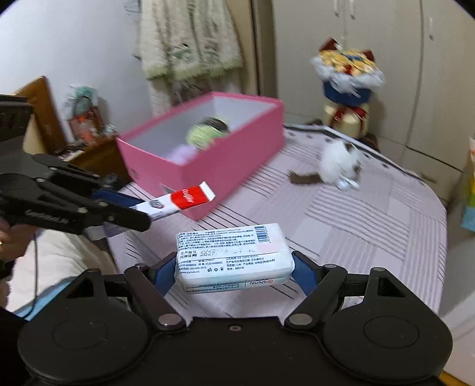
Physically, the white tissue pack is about 2.8 inches in length.
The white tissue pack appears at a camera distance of 5.1 inches.
